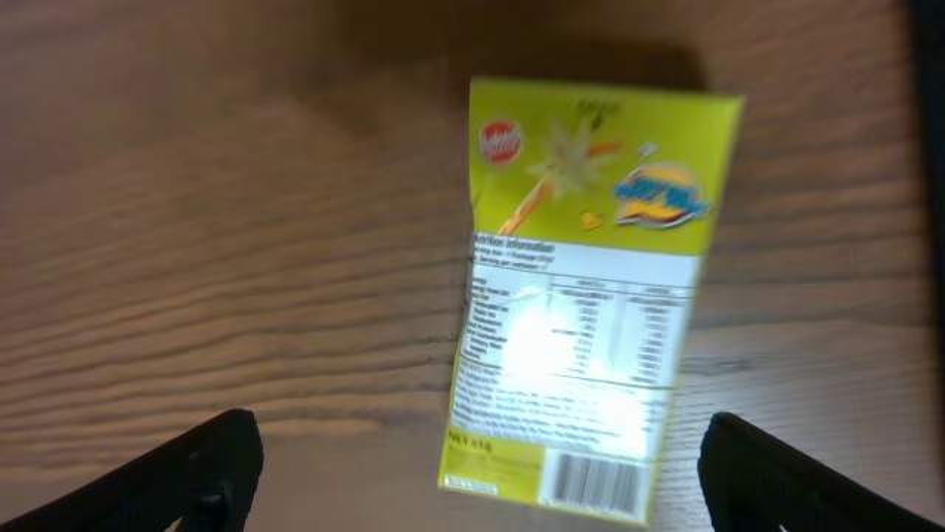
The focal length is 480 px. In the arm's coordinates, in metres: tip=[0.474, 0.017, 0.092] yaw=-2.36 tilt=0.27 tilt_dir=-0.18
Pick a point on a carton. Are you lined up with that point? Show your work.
Carton: pixel (582, 296)
Spot straight below the gripper: (503, 323)
Error right in the picture ≈ 0.025 m
Error up in the picture ≈ 0.011 m
Picture right, in the arm's axes = (cos(yaw), sin(yaw)) = (cos(-2.36), sin(-2.36)) = (-0.710, -0.704)
Picture up, in the arm's axes = (-sin(yaw), cos(yaw)) = (0.704, -0.710)
Move = error right · picture right + error up · picture up = 0.025 · (-0.710, -0.704) + 0.011 · (0.704, -0.710) = (-0.010, -0.025) m
Goal = tip + move = (0.474, 0.017) + (-0.010, -0.025) = (0.464, -0.008) m
Length of the move = √((-0.010)² + (-0.025)²) = 0.027 m
Lined up (within 0.02 m)? 0.027 ≥ 0.02, so no
